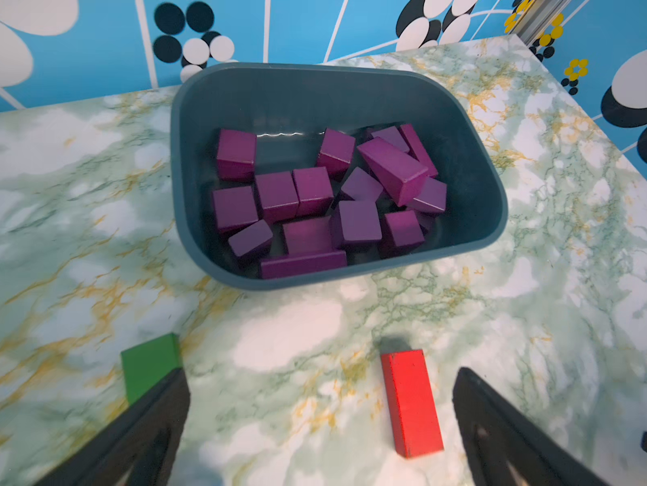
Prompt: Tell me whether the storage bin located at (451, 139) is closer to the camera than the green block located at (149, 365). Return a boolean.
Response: False

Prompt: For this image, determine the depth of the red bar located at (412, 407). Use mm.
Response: 199

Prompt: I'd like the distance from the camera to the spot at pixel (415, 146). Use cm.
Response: 26.5

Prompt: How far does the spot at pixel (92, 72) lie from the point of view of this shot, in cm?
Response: 22.5

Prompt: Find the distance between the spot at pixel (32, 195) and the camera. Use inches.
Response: 7.5

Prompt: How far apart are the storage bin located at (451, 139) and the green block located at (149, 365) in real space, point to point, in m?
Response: 0.296

